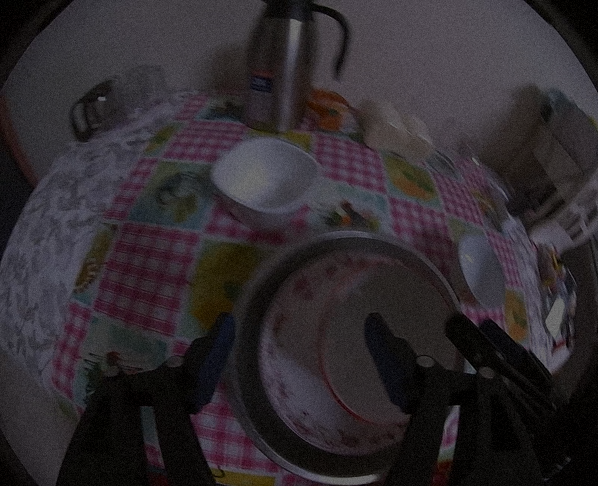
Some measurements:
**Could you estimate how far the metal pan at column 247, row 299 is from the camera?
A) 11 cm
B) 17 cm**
B

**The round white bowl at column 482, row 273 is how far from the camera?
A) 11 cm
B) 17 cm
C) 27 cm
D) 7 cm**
C

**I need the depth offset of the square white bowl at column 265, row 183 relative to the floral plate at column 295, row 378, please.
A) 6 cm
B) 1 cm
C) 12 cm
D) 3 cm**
C

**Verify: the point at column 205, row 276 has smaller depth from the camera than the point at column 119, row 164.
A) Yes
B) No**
A

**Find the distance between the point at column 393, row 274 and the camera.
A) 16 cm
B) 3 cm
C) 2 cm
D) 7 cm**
A

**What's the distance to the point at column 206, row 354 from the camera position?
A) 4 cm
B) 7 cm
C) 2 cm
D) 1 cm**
B

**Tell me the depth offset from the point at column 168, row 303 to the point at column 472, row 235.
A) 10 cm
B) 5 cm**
B

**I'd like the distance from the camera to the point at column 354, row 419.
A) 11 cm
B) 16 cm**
B

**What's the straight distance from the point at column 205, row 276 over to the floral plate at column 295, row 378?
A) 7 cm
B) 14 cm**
B

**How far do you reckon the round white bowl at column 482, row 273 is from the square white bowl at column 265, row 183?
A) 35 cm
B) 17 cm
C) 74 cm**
A

